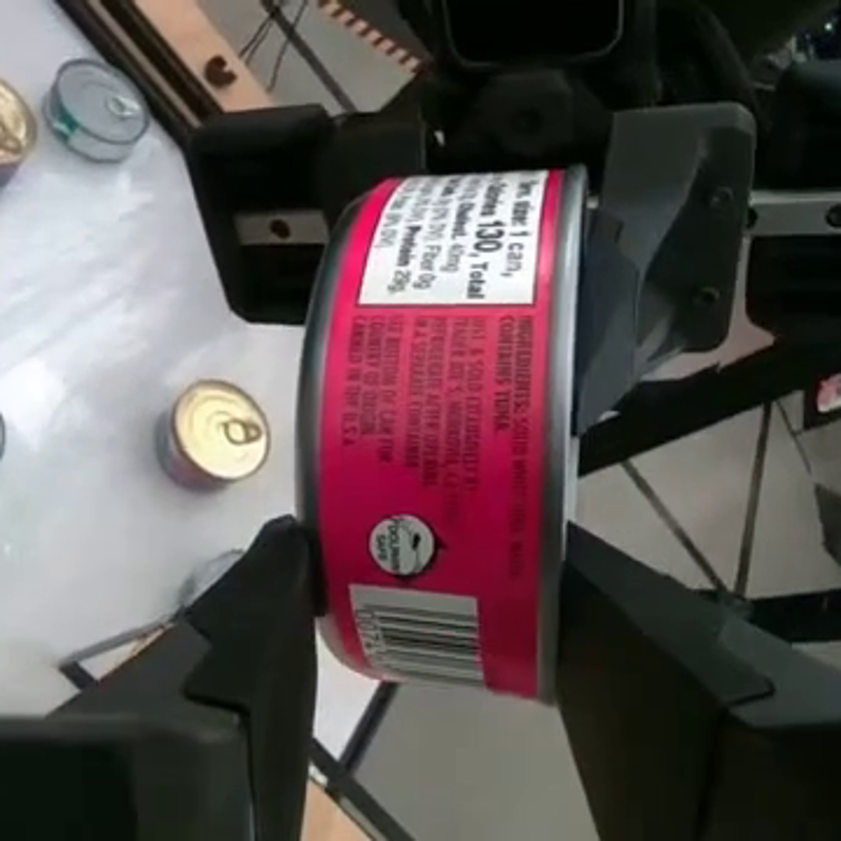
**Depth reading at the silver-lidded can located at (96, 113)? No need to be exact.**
about 67 cm

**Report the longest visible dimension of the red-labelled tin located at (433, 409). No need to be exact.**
about 7 cm

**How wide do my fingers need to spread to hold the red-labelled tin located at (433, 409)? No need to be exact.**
about 3 cm

